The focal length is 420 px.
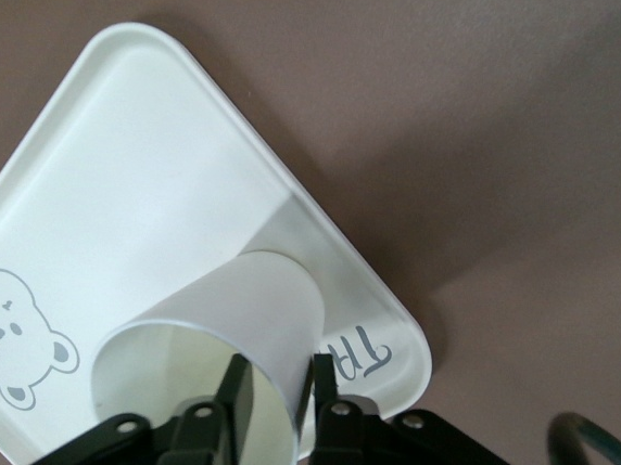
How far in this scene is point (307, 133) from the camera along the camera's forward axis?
7.22 inches

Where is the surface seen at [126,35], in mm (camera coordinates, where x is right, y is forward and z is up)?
(-81, 180, 87)

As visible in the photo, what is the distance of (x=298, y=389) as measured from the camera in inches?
5.22

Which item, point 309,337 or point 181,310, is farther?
point 309,337

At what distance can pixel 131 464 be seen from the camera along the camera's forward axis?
0.105 m

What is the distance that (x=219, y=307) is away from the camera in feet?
0.445

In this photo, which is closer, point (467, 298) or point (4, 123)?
point (467, 298)

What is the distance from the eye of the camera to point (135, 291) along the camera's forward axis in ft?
0.760

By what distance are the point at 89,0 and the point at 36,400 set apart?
25.8cm

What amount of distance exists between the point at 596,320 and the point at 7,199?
0.299 meters

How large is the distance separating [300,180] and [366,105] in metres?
0.044

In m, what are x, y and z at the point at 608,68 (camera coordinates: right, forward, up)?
(0.106, 0.148, 0.059)

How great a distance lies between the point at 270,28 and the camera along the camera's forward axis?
17.2 centimetres

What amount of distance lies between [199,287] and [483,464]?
10.2cm

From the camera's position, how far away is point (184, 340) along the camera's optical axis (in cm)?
17.9

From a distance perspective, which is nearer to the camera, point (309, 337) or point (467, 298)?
point (309, 337)

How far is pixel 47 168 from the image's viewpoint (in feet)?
0.718

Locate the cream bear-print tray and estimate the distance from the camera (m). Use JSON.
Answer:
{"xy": [144, 179], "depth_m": 0.206}
